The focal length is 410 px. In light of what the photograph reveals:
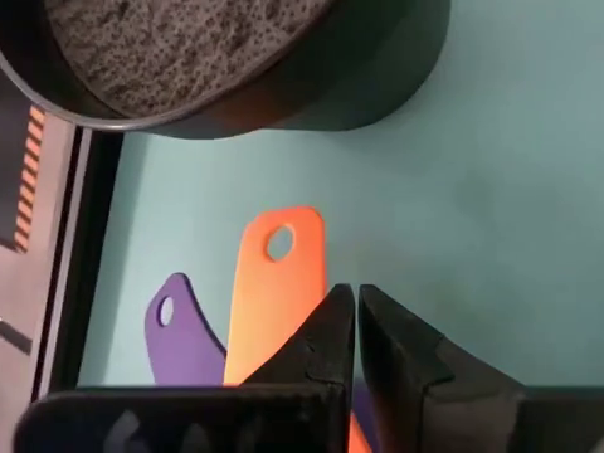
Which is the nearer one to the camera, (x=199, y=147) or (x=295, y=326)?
(x=295, y=326)

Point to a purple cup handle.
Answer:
(184,330)

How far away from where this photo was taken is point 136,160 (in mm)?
209

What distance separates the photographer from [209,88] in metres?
0.084

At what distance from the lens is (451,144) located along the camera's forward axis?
140mm

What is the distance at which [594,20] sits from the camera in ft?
0.393

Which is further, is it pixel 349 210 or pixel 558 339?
pixel 349 210

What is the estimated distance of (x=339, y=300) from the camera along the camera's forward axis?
92 millimetres

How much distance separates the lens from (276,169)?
17.2cm

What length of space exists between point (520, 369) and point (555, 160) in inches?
2.71

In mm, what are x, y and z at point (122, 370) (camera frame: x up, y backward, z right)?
(-76, -216, -94)

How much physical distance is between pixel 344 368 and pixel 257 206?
120 millimetres

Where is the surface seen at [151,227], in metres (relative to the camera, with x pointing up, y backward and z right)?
(0.000, -0.204, -0.074)

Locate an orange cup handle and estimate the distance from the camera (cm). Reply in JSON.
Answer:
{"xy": [277, 296], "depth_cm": 11.7}

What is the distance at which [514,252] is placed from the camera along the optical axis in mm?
131

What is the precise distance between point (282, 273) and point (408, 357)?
2.34 inches

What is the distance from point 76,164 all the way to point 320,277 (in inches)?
6.33

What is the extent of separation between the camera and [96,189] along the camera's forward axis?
0.210 meters
